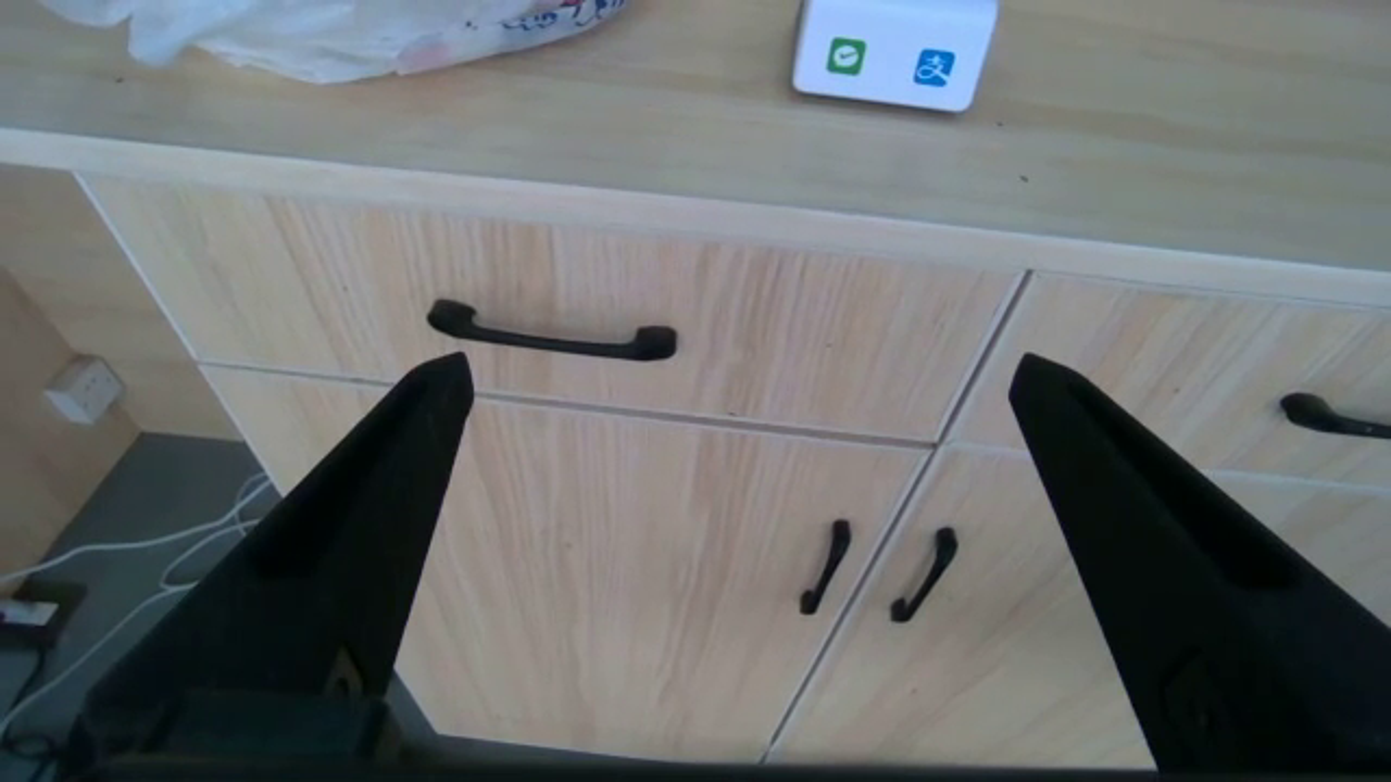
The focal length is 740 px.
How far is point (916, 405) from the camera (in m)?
0.399
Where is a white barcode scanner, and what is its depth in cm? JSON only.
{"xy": [885, 51], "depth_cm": 36.5}
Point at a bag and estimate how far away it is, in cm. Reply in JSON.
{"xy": [331, 42], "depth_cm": 33.6}
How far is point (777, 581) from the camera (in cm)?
56.1
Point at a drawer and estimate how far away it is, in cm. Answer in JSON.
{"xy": [833, 339], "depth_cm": 36.8}
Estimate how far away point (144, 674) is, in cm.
6.8
